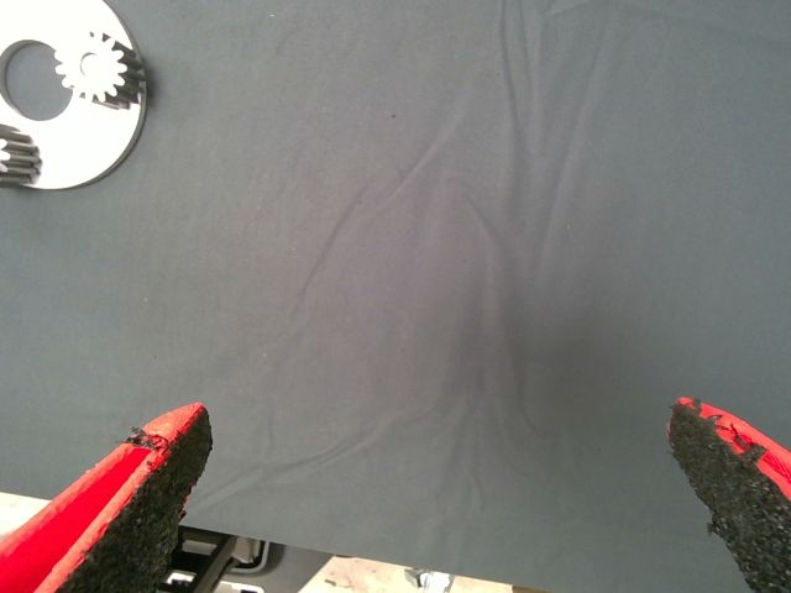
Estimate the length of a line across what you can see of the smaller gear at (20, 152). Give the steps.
Real size ≈ 3.4 cm
Endpoints: (20, 132), (20, 184)
Size in the image = 184 - 132 = 52 px
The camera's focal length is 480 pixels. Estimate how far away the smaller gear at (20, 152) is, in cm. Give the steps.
Distance = focal length × real size / size in the image = 480 × 3.4 / 52 = 31.4 cm
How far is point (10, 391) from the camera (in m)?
0.360
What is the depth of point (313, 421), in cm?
37.0
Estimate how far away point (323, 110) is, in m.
0.327
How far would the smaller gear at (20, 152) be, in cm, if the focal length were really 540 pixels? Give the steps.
Distance = focal length × real size / size in the image = 540 × 3.4 / 52 = 35.3 cm
